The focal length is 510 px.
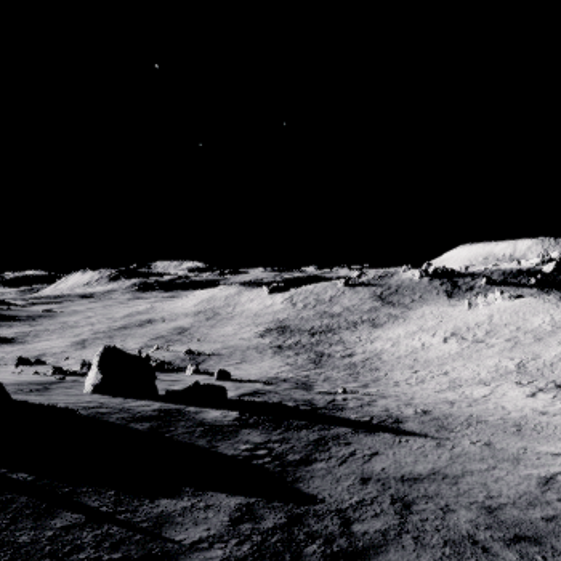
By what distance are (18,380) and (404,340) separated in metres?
50.7

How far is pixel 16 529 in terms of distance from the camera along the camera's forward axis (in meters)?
8.55

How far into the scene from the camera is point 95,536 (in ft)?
28.8

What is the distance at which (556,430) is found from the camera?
22127mm

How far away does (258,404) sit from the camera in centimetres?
2590

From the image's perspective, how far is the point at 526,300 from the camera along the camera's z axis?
7400cm

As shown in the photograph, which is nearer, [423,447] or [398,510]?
[398,510]

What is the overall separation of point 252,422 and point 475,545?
464 inches

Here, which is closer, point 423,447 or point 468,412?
point 423,447

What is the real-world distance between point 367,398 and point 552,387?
13905mm

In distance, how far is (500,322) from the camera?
67585mm

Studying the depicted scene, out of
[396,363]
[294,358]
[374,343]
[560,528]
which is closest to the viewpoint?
[560,528]

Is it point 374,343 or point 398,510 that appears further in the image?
point 374,343

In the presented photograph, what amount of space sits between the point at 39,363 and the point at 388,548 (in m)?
68.2

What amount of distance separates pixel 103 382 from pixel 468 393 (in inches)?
966

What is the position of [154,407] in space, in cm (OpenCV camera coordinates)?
(-550, 572, 2186)

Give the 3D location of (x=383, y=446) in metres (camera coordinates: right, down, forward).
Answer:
(3.87, 6.29, 18.40)

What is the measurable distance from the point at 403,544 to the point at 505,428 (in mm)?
14624

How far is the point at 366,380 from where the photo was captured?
45.3m

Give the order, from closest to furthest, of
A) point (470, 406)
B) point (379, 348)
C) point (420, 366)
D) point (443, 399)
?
point (470, 406), point (443, 399), point (420, 366), point (379, 348)

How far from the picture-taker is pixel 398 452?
1761 cm

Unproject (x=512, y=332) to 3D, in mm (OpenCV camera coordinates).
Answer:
(27992, 6760, 61542)

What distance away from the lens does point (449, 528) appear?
436 inches
